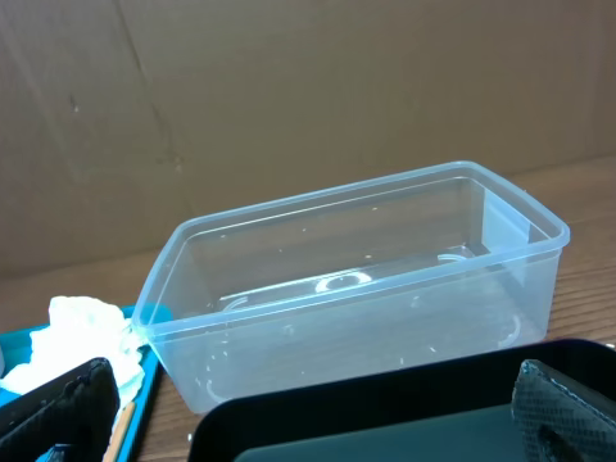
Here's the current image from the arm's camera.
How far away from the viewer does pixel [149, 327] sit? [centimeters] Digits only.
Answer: 28.7
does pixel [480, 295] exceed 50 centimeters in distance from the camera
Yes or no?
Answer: No
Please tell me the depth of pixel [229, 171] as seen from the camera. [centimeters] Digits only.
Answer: 60.2
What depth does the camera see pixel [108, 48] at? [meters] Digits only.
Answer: 0.522
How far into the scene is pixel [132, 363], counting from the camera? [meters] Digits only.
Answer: 0.367
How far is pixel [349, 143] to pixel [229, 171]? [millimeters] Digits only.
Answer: 178
